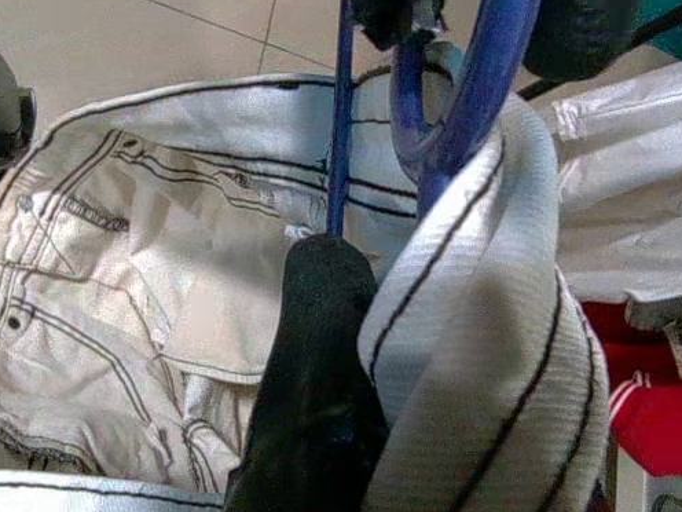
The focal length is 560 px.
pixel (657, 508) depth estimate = 1.091 m
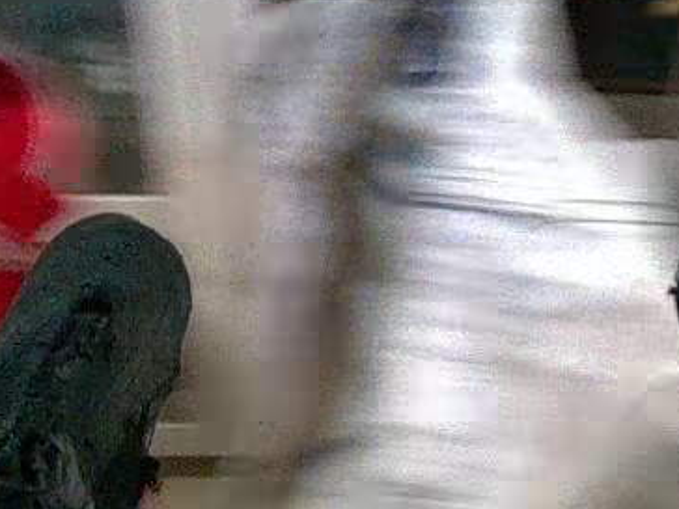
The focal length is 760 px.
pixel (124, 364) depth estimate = 0.078 m
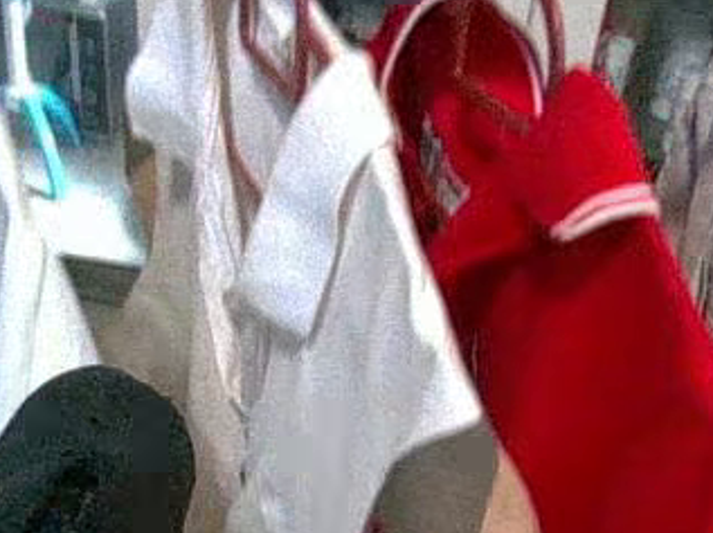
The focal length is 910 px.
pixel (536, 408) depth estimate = 0.293 m
